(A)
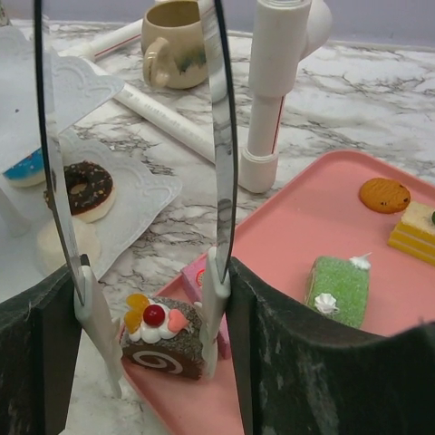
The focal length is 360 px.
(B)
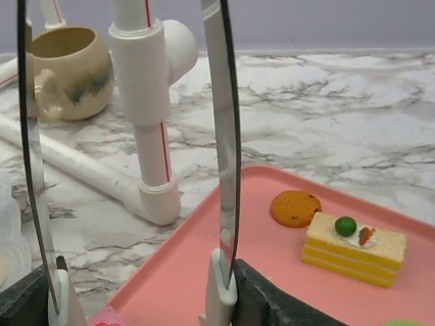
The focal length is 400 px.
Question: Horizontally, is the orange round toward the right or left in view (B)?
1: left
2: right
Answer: 2

